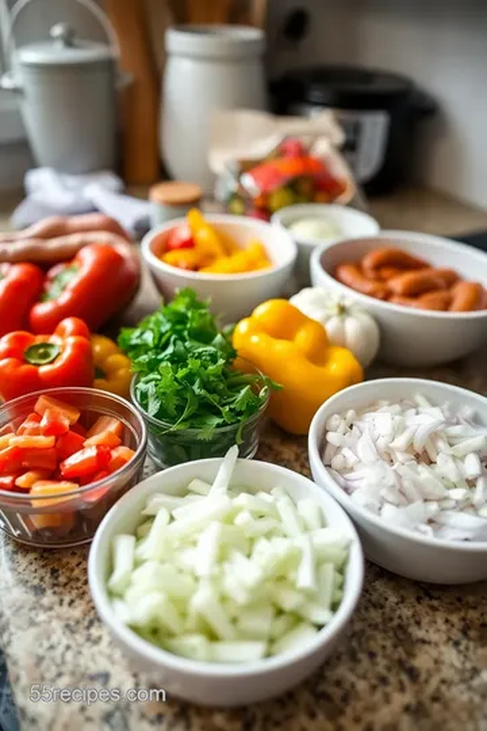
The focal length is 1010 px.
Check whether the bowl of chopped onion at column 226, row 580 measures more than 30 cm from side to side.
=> no
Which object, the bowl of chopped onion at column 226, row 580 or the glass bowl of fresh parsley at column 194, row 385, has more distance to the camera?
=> That's the glass bowl of fresh parsley.
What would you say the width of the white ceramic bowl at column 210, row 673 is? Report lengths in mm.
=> I'd put it at 152 mm.
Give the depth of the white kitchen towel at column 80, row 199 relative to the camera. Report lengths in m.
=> The camera is 1.115 m from the white kitchen towel at column 80, row 199.
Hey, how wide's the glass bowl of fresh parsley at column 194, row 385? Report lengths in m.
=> Around 0.113 m, I'd say.
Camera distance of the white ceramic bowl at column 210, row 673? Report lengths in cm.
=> Maybe 57.7 cm.
